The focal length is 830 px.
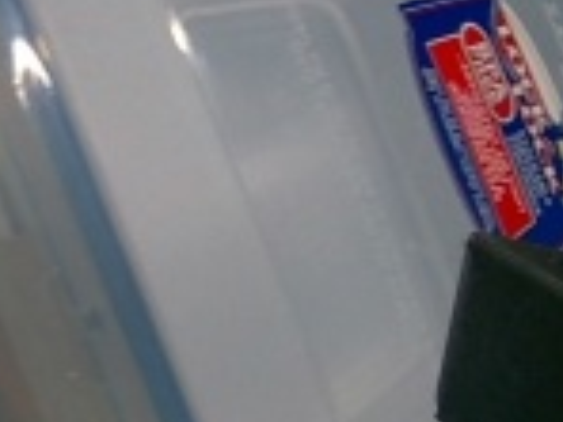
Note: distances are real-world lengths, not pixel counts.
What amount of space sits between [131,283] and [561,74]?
12.9 cm

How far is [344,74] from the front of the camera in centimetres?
12.9

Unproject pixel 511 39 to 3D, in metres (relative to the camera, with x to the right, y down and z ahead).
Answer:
(0.041, -0.032, 0.176)

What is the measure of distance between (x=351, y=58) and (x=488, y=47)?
0.146ft

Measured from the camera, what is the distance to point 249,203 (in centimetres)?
10.6

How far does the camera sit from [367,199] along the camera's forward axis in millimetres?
124

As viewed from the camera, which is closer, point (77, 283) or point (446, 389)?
point (77, 283)

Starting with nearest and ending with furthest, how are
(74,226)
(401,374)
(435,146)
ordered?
(74,226)
(401,374)
(435,146)

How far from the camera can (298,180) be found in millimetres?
114

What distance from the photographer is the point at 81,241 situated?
8.6 centimetres

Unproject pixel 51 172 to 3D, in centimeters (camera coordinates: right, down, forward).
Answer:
(-2.4, -0.4, 8.6)

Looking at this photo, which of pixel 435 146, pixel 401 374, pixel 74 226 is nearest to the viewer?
pixel 74 226

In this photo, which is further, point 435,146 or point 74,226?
point 435,146

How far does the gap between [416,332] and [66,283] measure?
0.186 ft

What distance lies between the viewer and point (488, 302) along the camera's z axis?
0.323 ft

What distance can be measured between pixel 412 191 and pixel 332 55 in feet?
0.078

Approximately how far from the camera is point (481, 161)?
0.151 meters

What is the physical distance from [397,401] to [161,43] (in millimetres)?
57

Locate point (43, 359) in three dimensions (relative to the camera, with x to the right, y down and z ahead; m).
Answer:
(-0.027, 0.017, 0.091)

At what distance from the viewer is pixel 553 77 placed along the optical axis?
0.187 metres

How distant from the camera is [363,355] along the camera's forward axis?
11.4cm

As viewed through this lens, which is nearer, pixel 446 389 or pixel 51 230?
pixel 51 230

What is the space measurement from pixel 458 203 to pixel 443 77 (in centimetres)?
2.2
